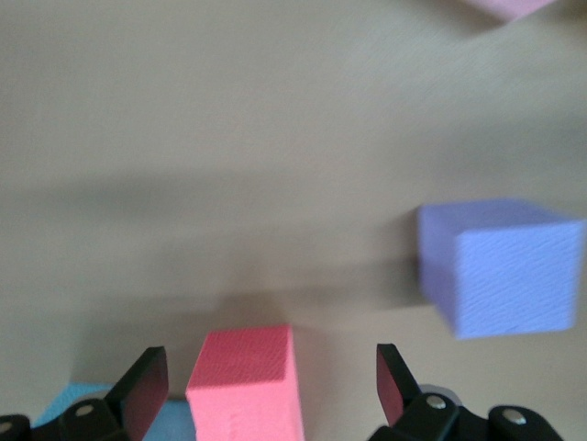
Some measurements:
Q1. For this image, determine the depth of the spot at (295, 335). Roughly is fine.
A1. 26 cm or so.

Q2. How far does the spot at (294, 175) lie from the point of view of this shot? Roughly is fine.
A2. The depth is 22 cm.

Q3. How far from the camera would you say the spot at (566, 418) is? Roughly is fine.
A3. Somewhere near 27 cm.

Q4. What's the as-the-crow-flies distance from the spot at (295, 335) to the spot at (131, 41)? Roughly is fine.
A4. It's about 22 cm.

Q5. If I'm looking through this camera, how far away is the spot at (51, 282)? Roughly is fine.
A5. It's roughly 25 cm from the lens.

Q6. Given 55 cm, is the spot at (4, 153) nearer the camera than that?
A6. Yes.

